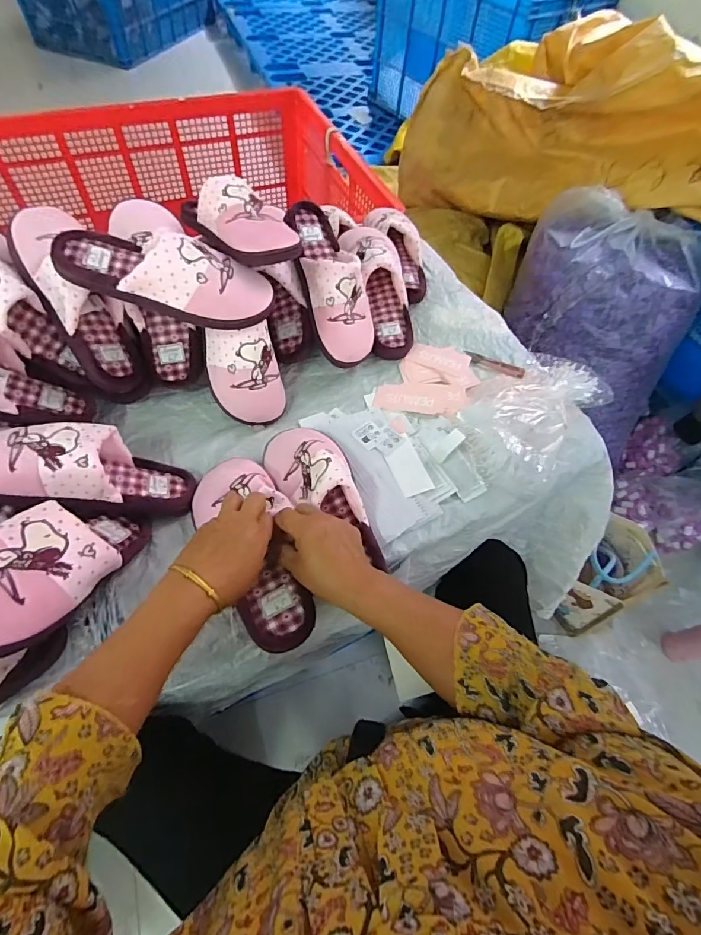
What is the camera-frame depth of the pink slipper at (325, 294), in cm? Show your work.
Opposite edges: (305, 201), (353, 366)
Actual span across the view: about 25.5 cm
Span in the image = sqrt((353 - 305)^2 + (366 - 201)^2) = 172 px
Focal length: about 430 px
Depth = focal length * actual span / span in the image = 430 * 25.5 / 172 = 63.8 cm
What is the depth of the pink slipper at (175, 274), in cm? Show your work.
Opposite edges: (55, 236), (272, 309)
Actual span across the view: about 27.3 cm
Span in the image = sqrt((272 - 55)^2 + (309 - 236)^2) = 229 px
Depth = focal length * actual span / span in the image = 430 * 27.3 / 229 = 51.3 cm
